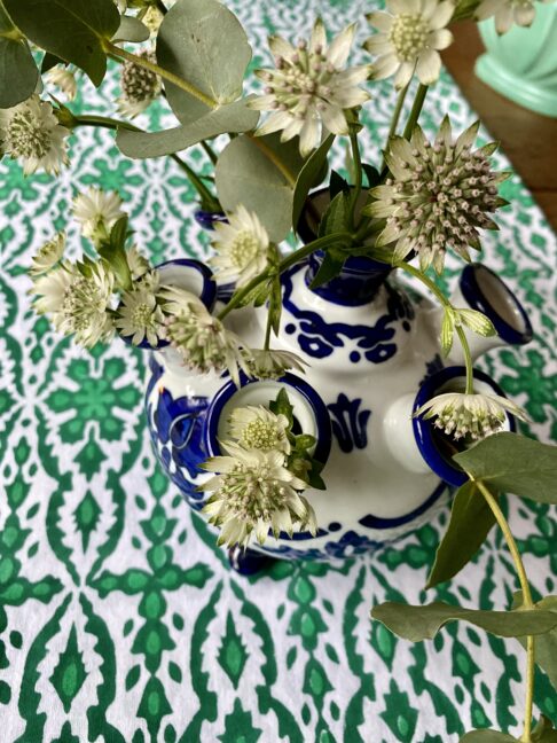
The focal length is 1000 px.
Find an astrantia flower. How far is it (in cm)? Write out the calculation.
Position in the image: (437, 195)
Edge pixels: (401, 259), (477, 123)
Size in pixels = sqrt((477 - 401)^2 + (259 - 123)^2) = 156 px
Actual size ≈ 4.1 cm
Distance from the camera = focal length * actual size / size in pixels = 1000 * 4.1 / 156 = 26.3 cm
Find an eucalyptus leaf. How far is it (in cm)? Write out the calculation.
Position in the image: (187, 133)
Edge pixels: (120, 150), (257, 112)
Size in pixels = sqrt((257 - 120)^2 + (150 - 112)^2) = 142 px
Actual size ≈ 4.0 cm
Distance from the camera = focal length * actual size / size in pixels = 1000 * 4.0 / 142 = 28.2 cm
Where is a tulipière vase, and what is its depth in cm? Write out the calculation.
Position in the image: (335, 398)
Edge pixels: (156, 446), (531, 336)
Size in pixels = sqrt((531 - 156)^2 + (446 - 336)^2) = 391 px
Actual size ≈ 14.4 cm
Distance from the camera = focal length * actual size / size in pixels = 1000 * 14.4 / 391 = 36.8 cm
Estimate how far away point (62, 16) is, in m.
0.28
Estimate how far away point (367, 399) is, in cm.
36.4
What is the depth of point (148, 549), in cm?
46.3
